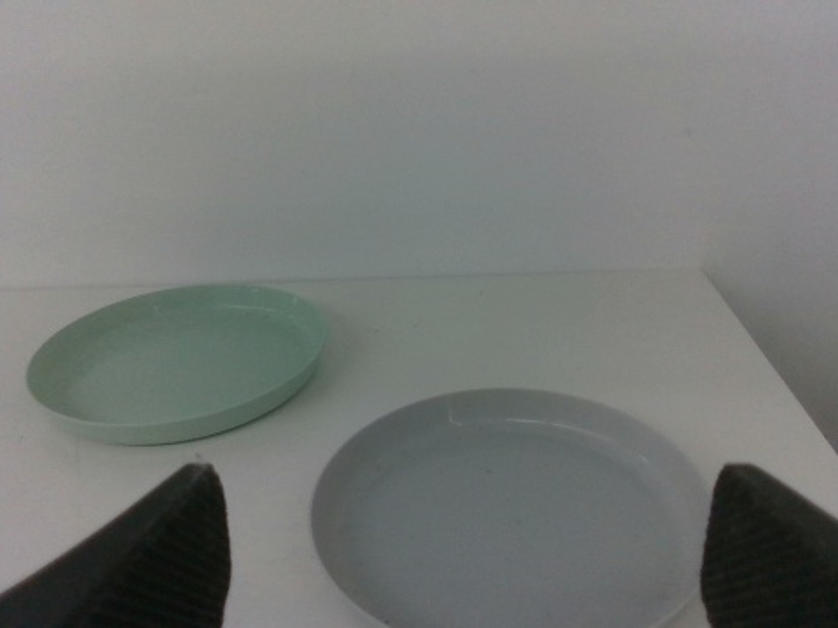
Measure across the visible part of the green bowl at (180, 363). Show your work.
Physical size ≈ 18.5 cm
Edges: (32, 394), (326, 335)
Size in pixels = √((326 - 32)² + (394 - 335)²) = 300 px
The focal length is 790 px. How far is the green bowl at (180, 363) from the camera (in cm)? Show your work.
Distance = focal length · physical size / size in pixels = 790 · 18.5 / 300 = 48.7 cm
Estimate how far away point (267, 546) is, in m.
0.37
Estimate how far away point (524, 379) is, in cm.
50.1
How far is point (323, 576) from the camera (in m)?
0.35
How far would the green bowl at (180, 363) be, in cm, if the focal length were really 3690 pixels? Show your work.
Distance = focal length · physical size / size in pixels = 3690 · 18.5 / 300 = 227.6 cm
